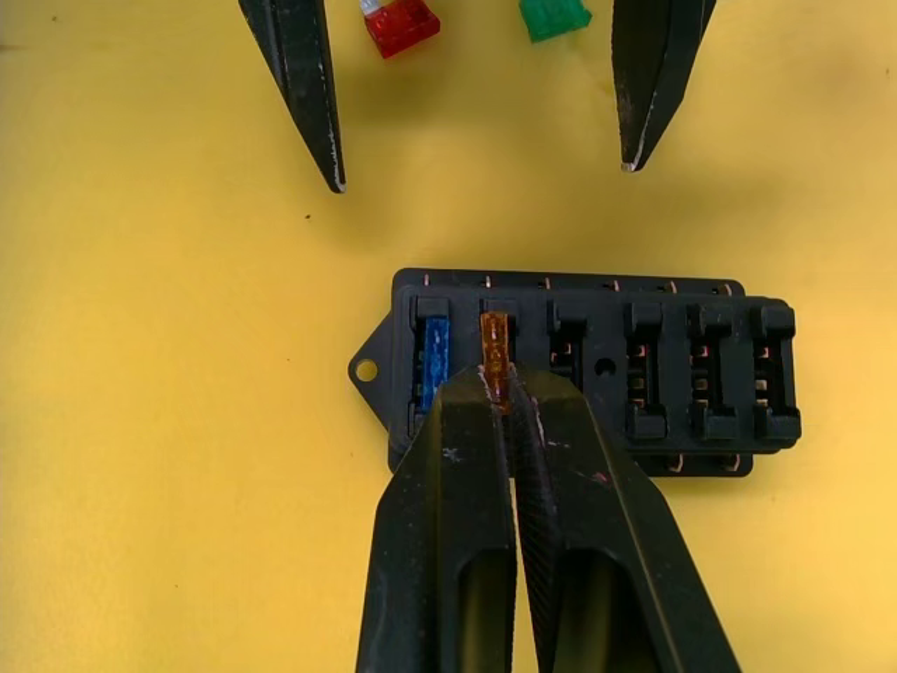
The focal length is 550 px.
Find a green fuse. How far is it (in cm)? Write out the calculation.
Position in the image: (555, 24)
Edges: (524, 21), (589, 21)
Apparent size = 589 − 524 = 65 px
Real size ≈ 2.0 cm
Depth = focal length × real size / apparent size = 550 × 2.0 / 65 = 16.9 cm
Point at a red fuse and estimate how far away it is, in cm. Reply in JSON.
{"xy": [400, 24], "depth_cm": 14.9}
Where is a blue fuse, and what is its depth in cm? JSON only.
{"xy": [435, 363], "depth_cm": 11.6}
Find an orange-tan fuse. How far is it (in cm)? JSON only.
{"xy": [494, 323], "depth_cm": 11.1}
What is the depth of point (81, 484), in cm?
13.1
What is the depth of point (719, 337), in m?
0.122
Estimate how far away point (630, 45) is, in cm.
12.5
